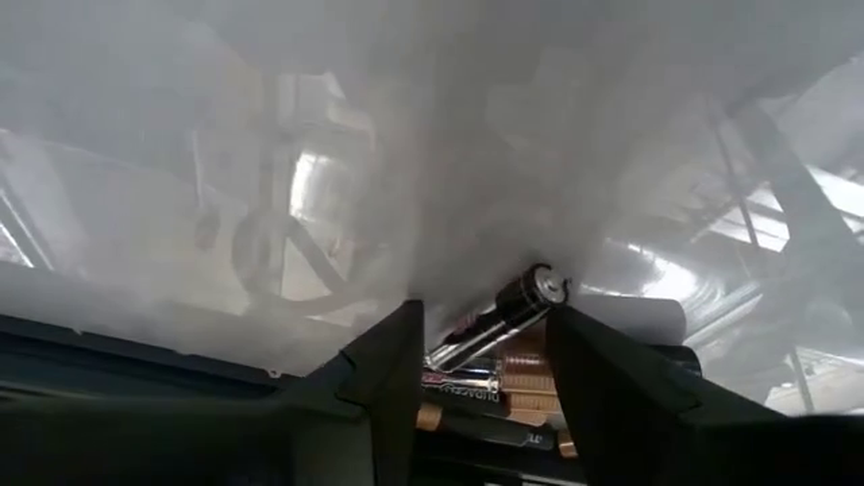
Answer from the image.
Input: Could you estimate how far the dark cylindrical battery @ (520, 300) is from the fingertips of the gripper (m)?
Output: 0.017 m
